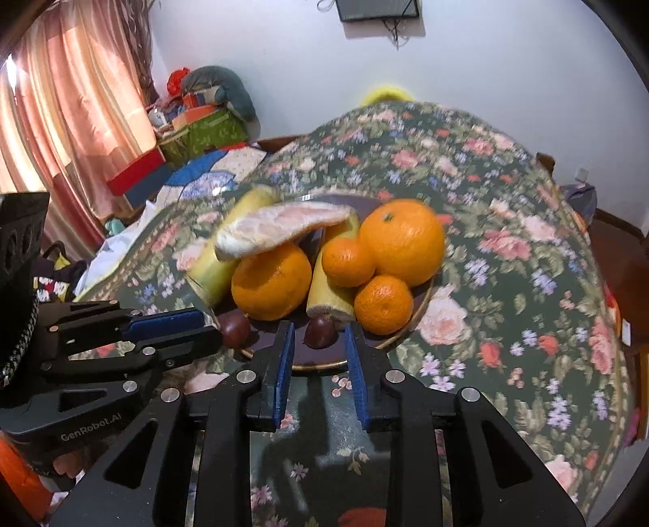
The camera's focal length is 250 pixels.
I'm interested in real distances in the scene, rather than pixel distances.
Operator: I'd like to know the distance between point [331, 468] and point [139, 335].
Robot: roughly 13.8 cm
Operator: What's the distance from my viewpoint to point [291, 459]?
Robot: About 11.6 cm from the camera.
Operator: Is there a dark round plate in this image? Write 1 for yes and 0 for no.
Robot: 1
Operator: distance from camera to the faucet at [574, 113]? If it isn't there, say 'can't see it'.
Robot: can't see it
